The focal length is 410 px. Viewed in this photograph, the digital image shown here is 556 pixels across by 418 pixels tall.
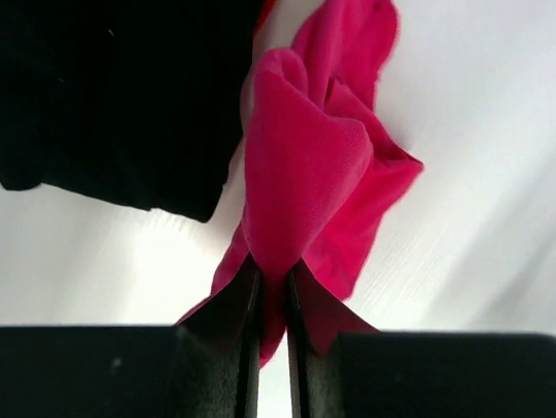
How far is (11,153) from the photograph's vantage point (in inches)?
7.40

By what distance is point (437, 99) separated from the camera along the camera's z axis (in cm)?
32.8

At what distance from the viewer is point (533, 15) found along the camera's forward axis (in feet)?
1.041

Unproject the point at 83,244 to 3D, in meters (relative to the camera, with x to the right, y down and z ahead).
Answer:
(-0.150, 0.027, 0.312)

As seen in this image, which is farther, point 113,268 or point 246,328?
point 113,268

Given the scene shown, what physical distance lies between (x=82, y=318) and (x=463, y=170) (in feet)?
1.152

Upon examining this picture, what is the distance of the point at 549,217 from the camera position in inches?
15.80

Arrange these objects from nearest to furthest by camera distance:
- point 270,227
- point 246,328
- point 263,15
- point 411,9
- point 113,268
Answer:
point 246,328 < point 270,227 < point 263,15 < point 411,9 < point 113,268

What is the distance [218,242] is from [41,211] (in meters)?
0.132

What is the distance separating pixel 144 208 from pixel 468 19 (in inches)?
11.00

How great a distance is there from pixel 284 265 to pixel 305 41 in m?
0.190

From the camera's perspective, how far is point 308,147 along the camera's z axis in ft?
0.449

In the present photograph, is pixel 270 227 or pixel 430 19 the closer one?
pixel 270 227

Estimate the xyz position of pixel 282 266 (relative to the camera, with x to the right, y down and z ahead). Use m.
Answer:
(0.001, 0.018, 0.128)

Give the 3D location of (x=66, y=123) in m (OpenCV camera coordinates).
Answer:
(-0.100, -0.040, 0.192)

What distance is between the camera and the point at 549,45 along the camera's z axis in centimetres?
33.0

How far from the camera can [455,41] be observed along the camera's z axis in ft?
1.025

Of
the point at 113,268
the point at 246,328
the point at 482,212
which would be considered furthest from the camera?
the point at 482,212

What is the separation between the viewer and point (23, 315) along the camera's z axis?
1.061 feet

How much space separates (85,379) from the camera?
0.107 feet

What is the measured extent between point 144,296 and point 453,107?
0.301m

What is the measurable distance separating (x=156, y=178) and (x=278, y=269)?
0.142m

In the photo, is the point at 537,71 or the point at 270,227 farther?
the point at 537,71
